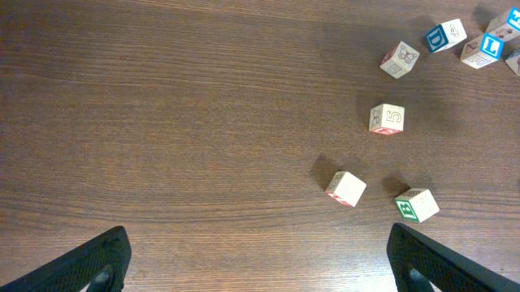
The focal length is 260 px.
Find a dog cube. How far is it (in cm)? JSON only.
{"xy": [416, 203], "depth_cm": 31.5}
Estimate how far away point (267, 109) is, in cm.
33.6
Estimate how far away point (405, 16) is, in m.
0.383
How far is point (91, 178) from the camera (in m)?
0.297
